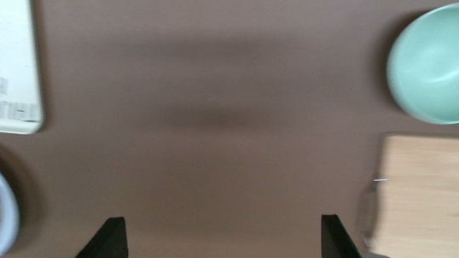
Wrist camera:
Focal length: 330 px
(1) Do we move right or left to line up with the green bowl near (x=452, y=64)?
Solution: Right
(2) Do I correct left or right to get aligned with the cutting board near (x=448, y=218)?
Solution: Right
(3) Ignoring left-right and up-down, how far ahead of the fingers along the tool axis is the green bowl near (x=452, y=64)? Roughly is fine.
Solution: About 24 centimetres
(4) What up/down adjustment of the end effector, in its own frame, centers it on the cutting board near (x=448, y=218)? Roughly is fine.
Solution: Down 13 centimetres
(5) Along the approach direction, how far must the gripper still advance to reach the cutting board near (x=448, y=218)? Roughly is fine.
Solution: About 26 centimetres
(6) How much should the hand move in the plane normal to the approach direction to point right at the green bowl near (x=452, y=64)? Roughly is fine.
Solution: Right 26 centimetres; up 8 centimetres
